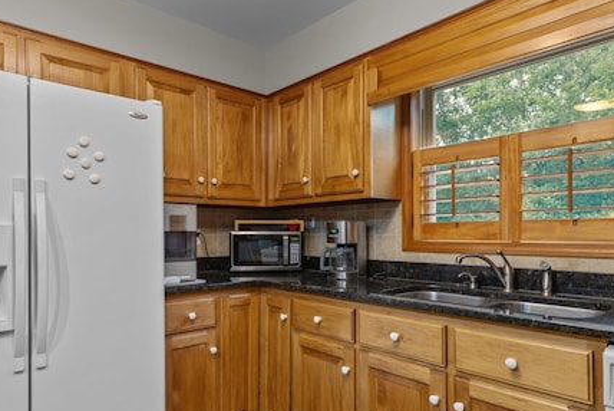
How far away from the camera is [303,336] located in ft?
7.02

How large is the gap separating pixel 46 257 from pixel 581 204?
2.19m

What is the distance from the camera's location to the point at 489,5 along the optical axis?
74.1 inches

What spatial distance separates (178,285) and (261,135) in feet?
4.23

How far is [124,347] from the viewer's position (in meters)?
1.68

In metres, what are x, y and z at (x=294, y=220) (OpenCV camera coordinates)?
(-0.09, 0.11, 2.87)

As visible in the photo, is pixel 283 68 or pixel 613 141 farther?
pixel 283 68

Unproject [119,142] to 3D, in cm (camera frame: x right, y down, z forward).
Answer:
(-82, -27, 176)

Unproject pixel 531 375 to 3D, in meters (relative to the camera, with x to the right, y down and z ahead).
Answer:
(0.72, 0.55, 1.36)

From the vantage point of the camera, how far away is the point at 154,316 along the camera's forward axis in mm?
1785

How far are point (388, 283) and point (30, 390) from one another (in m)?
1.73

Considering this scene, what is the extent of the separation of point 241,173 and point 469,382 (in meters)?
1.87

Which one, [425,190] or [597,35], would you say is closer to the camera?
[597,35]

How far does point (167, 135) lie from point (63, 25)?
736 millimetres

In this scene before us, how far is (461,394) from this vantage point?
1524 mm

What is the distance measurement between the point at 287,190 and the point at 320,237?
1.39 ft

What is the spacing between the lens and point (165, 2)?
7.92 feet

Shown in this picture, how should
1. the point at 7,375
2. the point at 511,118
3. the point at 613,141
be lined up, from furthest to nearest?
1. the point at 511,118
2. the point at 613,141
3. the point at 7,375

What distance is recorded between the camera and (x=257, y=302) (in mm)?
2400

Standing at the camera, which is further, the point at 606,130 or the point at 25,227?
the point at 606,130

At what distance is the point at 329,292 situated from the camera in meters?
1.97

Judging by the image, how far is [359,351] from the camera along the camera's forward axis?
1.87 m

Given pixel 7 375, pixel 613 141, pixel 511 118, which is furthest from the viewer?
pixel 511 118
